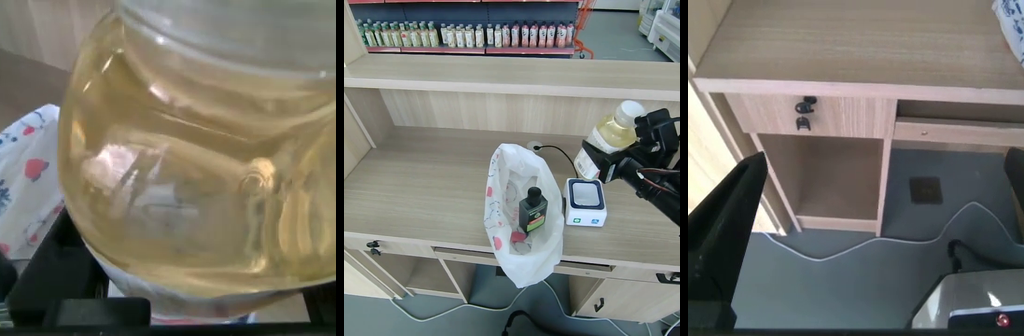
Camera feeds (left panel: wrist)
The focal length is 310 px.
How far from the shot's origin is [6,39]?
28.24 inches

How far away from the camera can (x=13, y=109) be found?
58.5 centimetres

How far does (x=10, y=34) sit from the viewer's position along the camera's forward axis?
0.70 metres

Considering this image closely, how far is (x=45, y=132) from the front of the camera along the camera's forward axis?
13.97 inches

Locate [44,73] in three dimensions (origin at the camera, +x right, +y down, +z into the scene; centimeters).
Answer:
(-28.3, -21.8, 70.4)

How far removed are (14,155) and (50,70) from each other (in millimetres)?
437

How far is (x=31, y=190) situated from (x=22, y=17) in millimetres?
471

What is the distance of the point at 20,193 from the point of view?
0.35 meters

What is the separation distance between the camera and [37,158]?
35.9 cm

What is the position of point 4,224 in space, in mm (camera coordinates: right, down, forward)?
(-175, 61, 329)

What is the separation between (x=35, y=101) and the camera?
0.62m

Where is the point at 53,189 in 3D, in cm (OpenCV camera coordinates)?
(-14.3, 2.8, 38.7)

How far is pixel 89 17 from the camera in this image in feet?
1.84

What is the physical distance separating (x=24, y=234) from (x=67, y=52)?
423mm

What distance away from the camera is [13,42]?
70.7 centimetres
